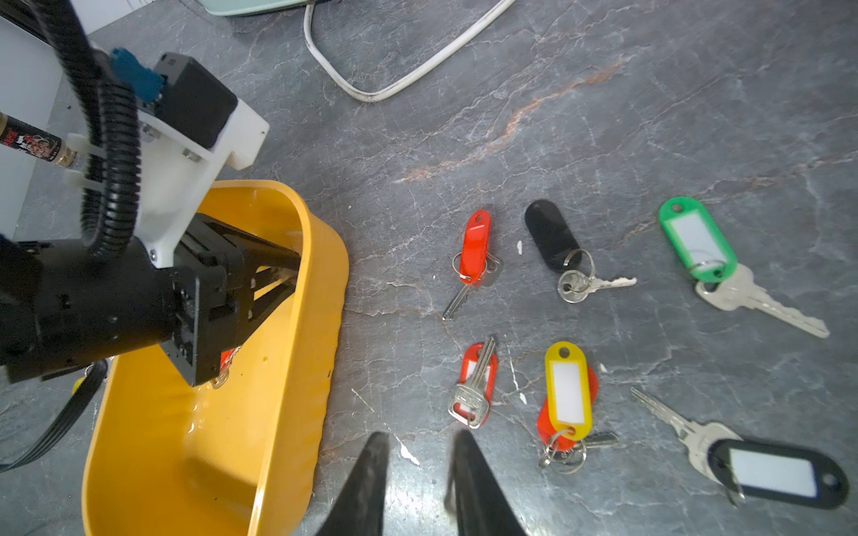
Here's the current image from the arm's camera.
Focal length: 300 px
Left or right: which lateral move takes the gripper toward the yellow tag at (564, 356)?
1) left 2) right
2) right
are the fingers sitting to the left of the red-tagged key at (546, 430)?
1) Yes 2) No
1) Yes
